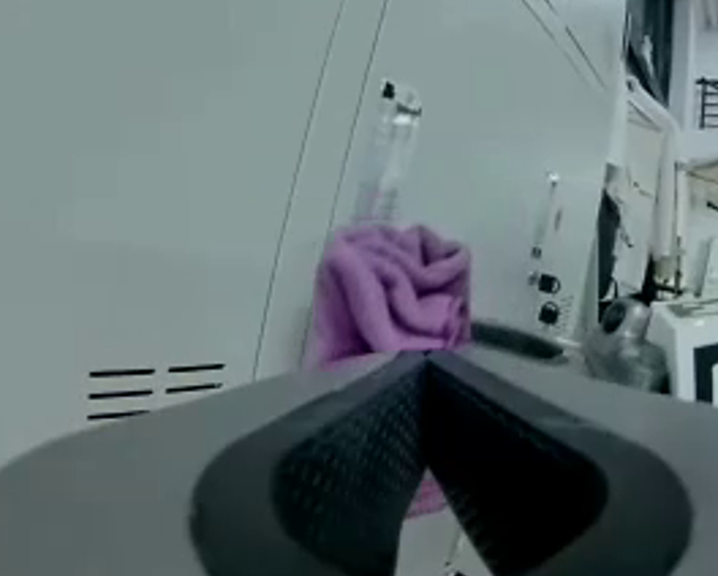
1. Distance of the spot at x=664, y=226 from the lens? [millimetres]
1252 millimetres.
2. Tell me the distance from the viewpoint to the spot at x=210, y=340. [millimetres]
213 millimetres.
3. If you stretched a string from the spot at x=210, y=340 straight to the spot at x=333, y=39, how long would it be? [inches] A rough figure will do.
7 inches.
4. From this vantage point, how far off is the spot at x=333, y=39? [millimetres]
196 millimetres.
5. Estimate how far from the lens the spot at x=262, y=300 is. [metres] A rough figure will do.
0.23 metres.
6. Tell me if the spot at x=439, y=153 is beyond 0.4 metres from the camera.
No.
